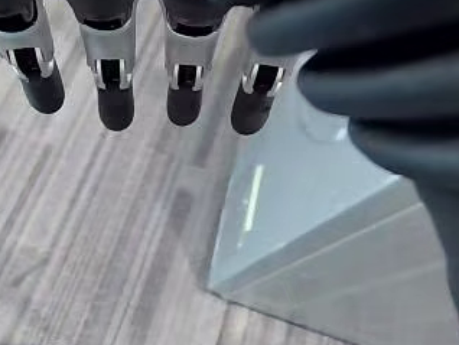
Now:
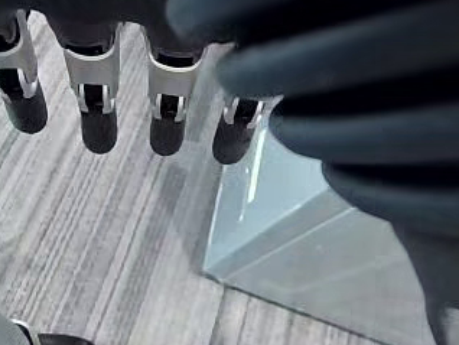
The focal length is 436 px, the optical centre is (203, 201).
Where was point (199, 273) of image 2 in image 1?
[205, 290]
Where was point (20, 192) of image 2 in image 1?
[45, 220]
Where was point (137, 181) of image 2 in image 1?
[149, 206]
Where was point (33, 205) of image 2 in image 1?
[56, 232]
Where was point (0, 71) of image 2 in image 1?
moved
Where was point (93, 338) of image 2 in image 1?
out of view
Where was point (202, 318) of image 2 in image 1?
[208, 331]
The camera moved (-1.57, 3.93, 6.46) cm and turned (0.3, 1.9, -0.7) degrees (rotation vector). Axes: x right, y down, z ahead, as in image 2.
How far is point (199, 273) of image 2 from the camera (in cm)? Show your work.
In image 1: (205, 290)
Lens distortion: small
Corrected for the turn = (205, 290) rotated by (-0.3, -1.9, 0.7) degrees = (189, 292)
Disparity in y = 292 - 273 = 19 px
Pixels from centre = 292 - 201 = 91 px
Depth = (focal length * move down - pixels from centre * move ahead) / disparity = (436 * 3.93 - 91 * 6.46) / 19 = (1713.48 - 587.86) / 19 = 1125.62 / 19 = 59.2 cm
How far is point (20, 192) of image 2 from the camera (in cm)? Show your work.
In image 1: (45, 220)
Lens distortion: small
Corrected for the turn = (45, 220) rotated by (-0.3, -1.9, 0.7) degrees = (28, 220)
Disparity in y = 220 - 192 = 28 px
Pixels from centre = 220 - 201 = 19 px
Depth = (focal length * move down - pixels from centre * move ahead) / disparity = (436 * 3.93 - 19 * 6.46) / 28 = (1713.48 - 122.74) / 28 = 1590.74 / 28 = 56.8 cm
